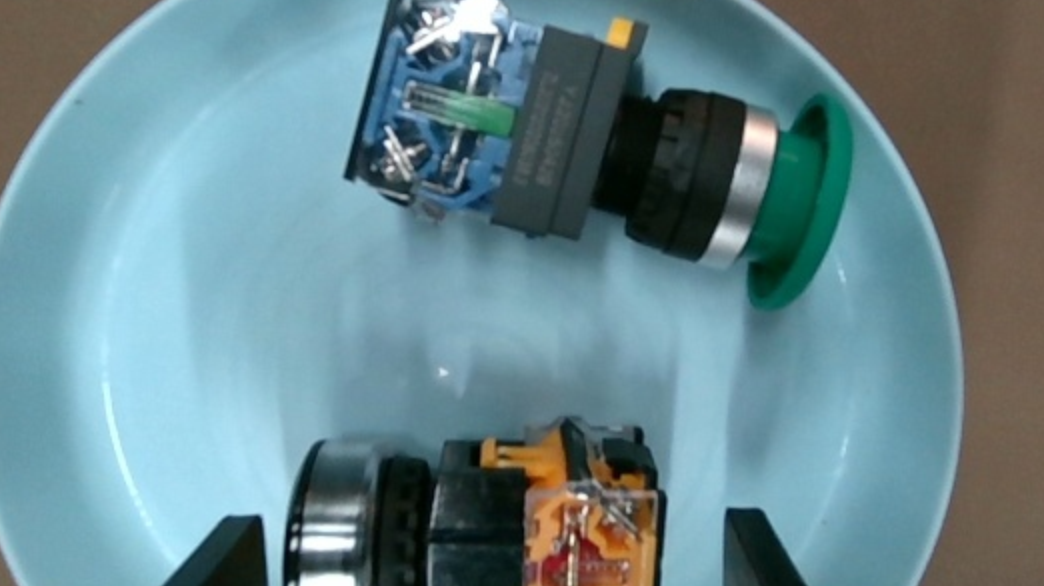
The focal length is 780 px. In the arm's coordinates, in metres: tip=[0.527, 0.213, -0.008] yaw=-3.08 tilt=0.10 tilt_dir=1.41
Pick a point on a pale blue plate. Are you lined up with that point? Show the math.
Pale blue plate: pixel (143, 269)
Spot straight below the gripper: (499, 528)
Error right in the picture ≈ -0.072 m
Error up in the picture ≈ 0.058 m
Picture right, in the arm's axes = (cos(yaw), sin(yaw)) = (cos(-3.08), sin(-3.08)) = (-0.998, -0.062)
Picture up, in the arm's axes = (-sin(yaw), cos(yaw)) = (0.062, -0.998)
Move = error right · picture right + error up · picture up = -0.072 · (-0.998, -0.062) + 0.058 · (0.062, -0.998) = (0.075, -0.053) m
Goal = tip + move = (0.527, 0.213) + (0.075, -0.053) = (0.602, 0.160) m
Length of the move = √(0.075² + (-0.053)²) = 0.092 m
Lined up (within 0.02 m)? 0.092 ≥ 0.02, so no
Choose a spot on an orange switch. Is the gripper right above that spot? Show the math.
Orange switch: pixel (485, 547)
Spot straight below the gripper: (499, 528)
Error right in the picture ≈ 0.000 m
Error up in the picture ≈ 0.013 m (as if seen from straight overhead; perspective puts the point's pixel below the landing spot)
Picture right, in the arm's axes = (cos(yaw), sin(yaw)) = (cos(-3.08), sin(-3.08)) = (-0.998, -0.062)
Picture up, in the arm's axes = (-sin(yaw), cos(yaw)) = (0.062, -0.998)
Move = error right · picture right + error up · picture up = 0.000 · (-0.998, -0.062) + 0.013 · (0.062, -0.998) = (0.001, -0.013) m
Goal = tip + move = (0.527, 0.213) + (0.001, -0.013) = (0.528, 0.200) m
Length of the move = √(0.001² + (-0.013)²) = 0.013 m
Lined up (within 0.02 m)? 0.013 < 0.02, so yes
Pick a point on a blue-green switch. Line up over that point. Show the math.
Blue-green switch: pixel (583, 137)
Spot straight below the gripper: (499, 528)
Error right in the picture ≈ 0.017 m
Error up in the picture ≈ 0.084 m
Picture right, in the arm's axes = (cos(yaw), sin(yaw)) = (cos(-3.08), sin(-3.08)) = (-0.998, -0.062)
Picture up, in the arm's axes = (-sin(yaw), cos(yaw)) = (0.062, -0.998)
Move = error right · picture right + error up · picture up = 0.017 · (-0.998, -0.062) + 0.084 · (0.062, -0.998) = (-0.012, -0.085) m
Goal = tip + move = (0.527, 0.213) + (-0.012, -0.085) = (0.515, 0.128) m
Length of the move = √((-0.012)² + (-0.085)²) = 0.086 m
Lined up before moving (within 0.02 m)? 0.086 ≥ 0.02, so no
